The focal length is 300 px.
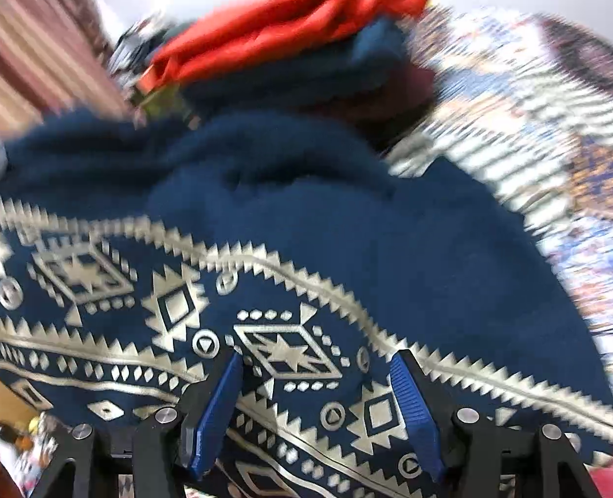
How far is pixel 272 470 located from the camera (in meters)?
0.100

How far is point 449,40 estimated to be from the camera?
0.425 meters

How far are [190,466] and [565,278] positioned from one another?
265 mm

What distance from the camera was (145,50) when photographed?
113.6 cm

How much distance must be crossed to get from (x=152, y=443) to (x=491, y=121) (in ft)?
1.264

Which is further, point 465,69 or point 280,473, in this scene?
point 465,69

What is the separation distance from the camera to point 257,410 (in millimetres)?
112

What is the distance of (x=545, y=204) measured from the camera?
223mm

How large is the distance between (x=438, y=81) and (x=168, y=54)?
13.76 inches

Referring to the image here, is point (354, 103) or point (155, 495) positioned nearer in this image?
point (155, 495)

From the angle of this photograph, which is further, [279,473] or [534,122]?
[534,122]

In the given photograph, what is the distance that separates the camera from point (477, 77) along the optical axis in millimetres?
335

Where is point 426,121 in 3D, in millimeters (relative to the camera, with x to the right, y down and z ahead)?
(135, -151, 307)

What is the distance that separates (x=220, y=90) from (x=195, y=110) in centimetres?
5.5

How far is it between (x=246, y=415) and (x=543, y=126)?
0.397 meters

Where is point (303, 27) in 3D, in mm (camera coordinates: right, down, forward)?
(-4, -180, 196)

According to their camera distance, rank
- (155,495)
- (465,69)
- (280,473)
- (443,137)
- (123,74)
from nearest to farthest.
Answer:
(155,495) < (280,473) < (443,137) < (465,69) < (123,74)

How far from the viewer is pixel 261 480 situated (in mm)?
99

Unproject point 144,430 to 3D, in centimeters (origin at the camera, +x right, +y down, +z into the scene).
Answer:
(-4.4, 4.6, 6.1)

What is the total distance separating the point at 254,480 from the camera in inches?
3.91

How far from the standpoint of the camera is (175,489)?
4.5cm

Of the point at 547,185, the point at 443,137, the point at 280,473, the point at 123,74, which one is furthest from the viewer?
the point at 123,74

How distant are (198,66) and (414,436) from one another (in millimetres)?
314
